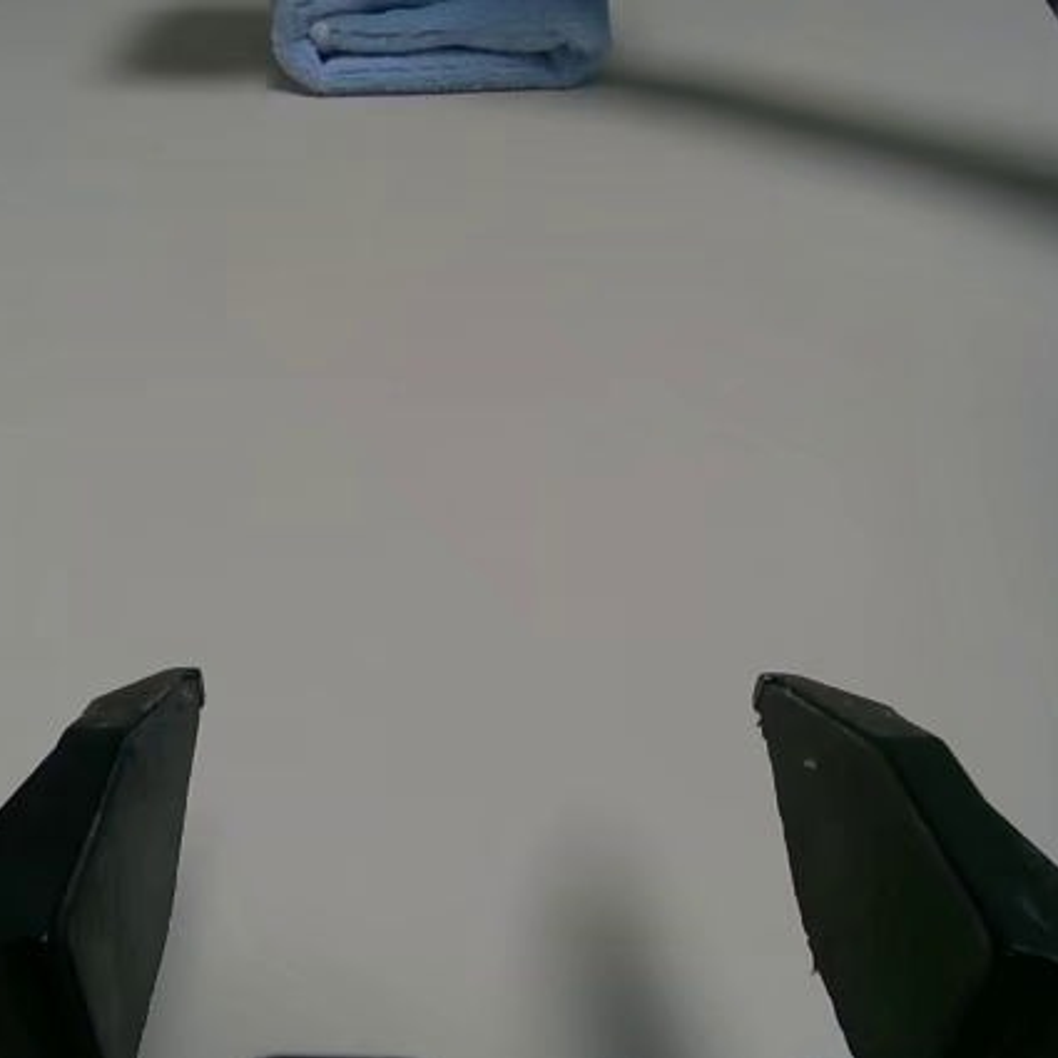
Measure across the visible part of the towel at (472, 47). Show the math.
Actual span ≈ 15.3 cm
Endpoints: (275, 47), (606, 47)
Span in the image = 606 - 275 = 331 px
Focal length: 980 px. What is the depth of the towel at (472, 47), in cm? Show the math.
Depth = focal length · actual span / span in the image = 980 · 15.3 / 331 = 45.3 cm
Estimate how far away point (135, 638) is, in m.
0.209
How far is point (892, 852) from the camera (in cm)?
8.9
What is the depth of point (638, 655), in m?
0.207
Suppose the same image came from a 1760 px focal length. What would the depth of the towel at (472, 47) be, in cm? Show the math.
Depth = focal length · actual span / span in the image = 1760 · 15.3 / 331 = 81.4 cm
